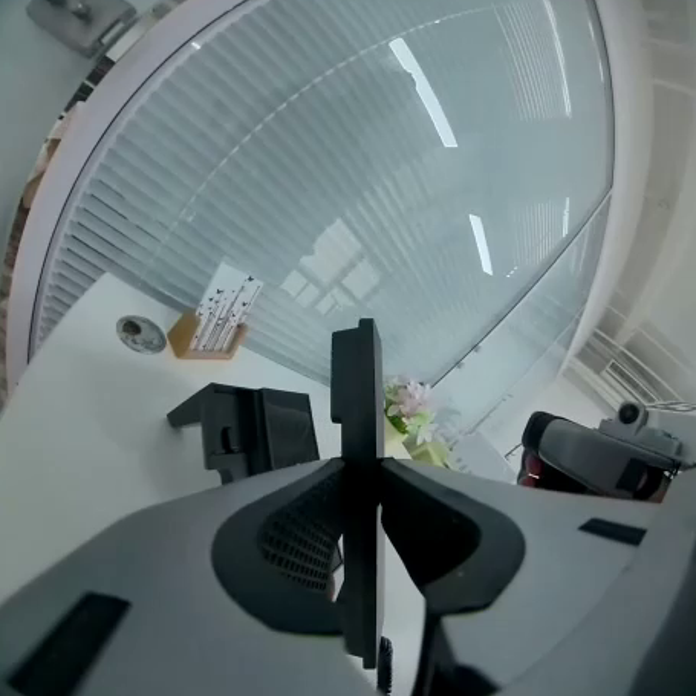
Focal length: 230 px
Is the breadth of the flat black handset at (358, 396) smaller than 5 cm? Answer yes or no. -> Yes.
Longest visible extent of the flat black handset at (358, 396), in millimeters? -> Somewhere around 67 mm.
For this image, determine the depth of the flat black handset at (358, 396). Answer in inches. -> Maybe 4.5 in.
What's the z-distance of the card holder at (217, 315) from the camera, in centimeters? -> 29.1 cm, roughly.
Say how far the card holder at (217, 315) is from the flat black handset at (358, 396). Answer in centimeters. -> Around 27.4 cm, point to point.
